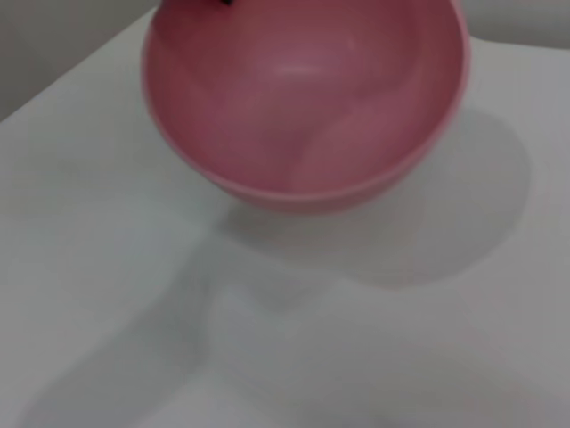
farther from camera (the spot at (313, 300) vs the spot at (532, 365)) - The spot at (313, 300)
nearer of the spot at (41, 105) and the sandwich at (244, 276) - Not visible
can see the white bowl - False
pixel of the bowl - (303, 107)
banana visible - False
3D distance between the spot at (409, 308) and the spot at (290, 176) - 10.0 centimetres
